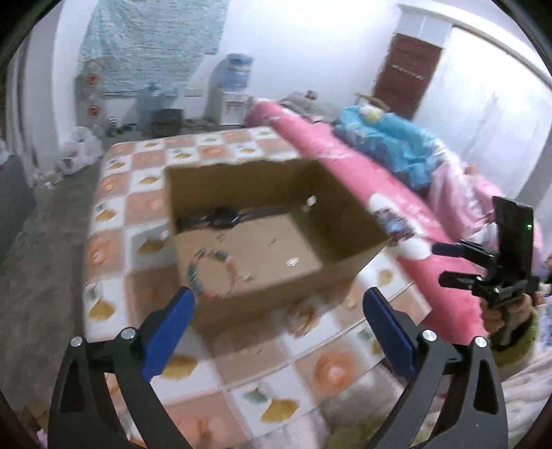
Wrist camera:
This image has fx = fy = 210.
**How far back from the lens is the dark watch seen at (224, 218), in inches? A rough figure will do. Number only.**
15

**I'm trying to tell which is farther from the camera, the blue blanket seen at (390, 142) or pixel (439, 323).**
blue blanket seen at (390, 142)

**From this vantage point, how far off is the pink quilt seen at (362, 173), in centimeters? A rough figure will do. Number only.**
62

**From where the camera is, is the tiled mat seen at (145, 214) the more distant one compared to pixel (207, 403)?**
yes

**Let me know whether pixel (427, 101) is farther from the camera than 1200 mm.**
yes

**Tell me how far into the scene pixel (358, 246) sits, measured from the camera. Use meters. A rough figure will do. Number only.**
0.36

